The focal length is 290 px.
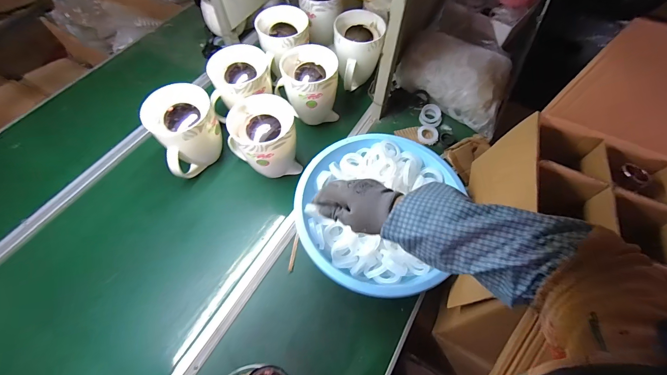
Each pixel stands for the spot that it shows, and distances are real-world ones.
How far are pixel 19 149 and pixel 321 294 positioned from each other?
1034 millimetres

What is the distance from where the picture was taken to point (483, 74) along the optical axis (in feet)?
2.79

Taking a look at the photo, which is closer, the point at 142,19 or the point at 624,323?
the point at 624,323

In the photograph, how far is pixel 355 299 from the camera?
66.5 centimetres

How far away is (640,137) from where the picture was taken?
61.3 centimetres

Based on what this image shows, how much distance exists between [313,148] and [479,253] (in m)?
0.70

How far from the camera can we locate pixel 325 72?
32.05 inches

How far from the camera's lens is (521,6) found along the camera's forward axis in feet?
3.45

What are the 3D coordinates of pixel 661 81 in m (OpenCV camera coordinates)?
(0.575, -0.185, 0.512)

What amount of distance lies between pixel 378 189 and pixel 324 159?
0.996 ft

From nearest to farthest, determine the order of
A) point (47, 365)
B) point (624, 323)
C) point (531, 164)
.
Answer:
point (624, 323) < point (531, 164) < point (47, 365)

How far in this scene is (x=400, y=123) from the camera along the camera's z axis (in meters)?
0.92

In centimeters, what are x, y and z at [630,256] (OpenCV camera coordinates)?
(27.2, 6.3, 26.6)

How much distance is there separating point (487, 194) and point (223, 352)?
2.095ft

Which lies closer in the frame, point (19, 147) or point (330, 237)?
point (330, 237)

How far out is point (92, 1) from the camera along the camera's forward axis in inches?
59.55

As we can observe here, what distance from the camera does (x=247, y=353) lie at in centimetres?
60.6

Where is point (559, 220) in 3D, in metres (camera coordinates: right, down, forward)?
(0.237, 0.035, 0.306)

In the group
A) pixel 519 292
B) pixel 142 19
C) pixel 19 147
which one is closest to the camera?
pixel 519 292

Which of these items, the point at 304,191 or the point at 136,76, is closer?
the point at 304,191

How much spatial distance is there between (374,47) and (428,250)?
2.244 feet

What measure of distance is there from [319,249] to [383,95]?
48.2 cm

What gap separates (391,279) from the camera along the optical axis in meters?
0.63
